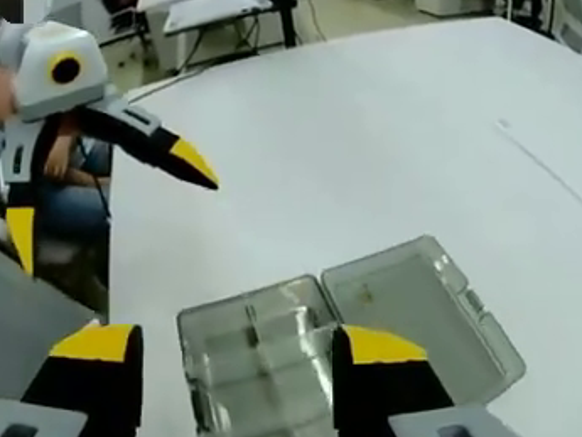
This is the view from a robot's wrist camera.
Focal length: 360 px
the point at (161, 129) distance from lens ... 0.269m
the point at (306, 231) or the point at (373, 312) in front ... the point at (373, 312)
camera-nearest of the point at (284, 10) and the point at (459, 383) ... the point at (459, 383)
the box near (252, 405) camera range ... 0.253m
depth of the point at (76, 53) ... 0.196m
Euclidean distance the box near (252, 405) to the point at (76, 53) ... 0.295m
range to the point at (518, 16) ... 2.856m
